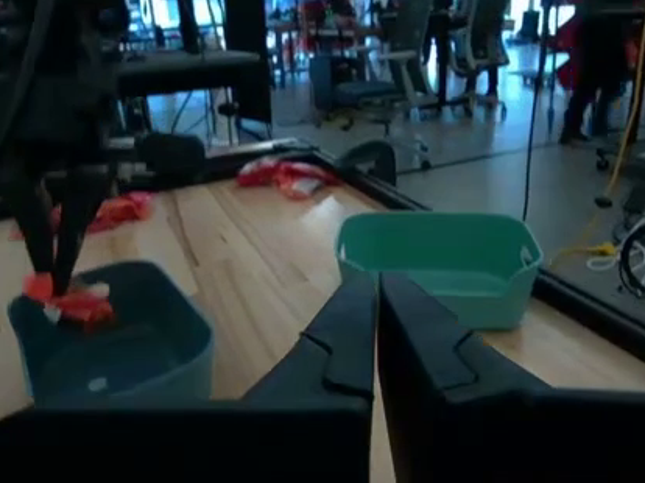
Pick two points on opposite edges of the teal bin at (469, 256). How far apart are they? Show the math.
Physical size ≈ 16.1 cm
Edge pixels: (344, 224), (532, 286)
Apparent size = √((532 - 344)² + (286 - 224)²) = 198 px
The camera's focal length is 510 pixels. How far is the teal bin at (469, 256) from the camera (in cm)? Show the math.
Depth = focal length × physical size / apparent size = 510 × 16.1 / 198 = 41.5 cm
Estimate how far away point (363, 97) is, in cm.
364.5
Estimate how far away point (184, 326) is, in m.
0.346
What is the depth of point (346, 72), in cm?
392.6
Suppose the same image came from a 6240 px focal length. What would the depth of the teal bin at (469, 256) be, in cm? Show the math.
Depth = focal length × physical size / apparent size = 6240 × 16.1 / 198 = 507.4 cm
